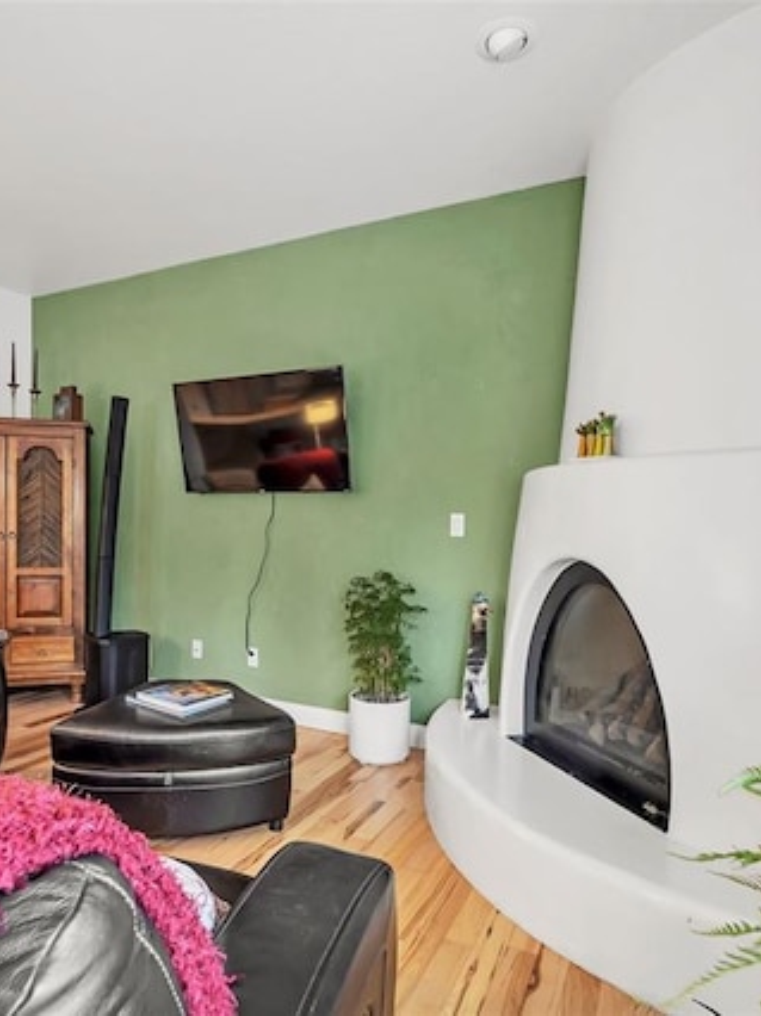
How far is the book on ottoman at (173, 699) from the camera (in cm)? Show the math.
Edges: (126, 701), (234, 696)
Physical span ≈ 38.3 cm
Span in pixels = sqrt((234 - 126)^2 + (701 - 696)^2) = 108 px
Focal length ≈ 670 px
Depth = focal length * physical span / span in pixels = 670 * 38.3 / 108 = 237.6 cm
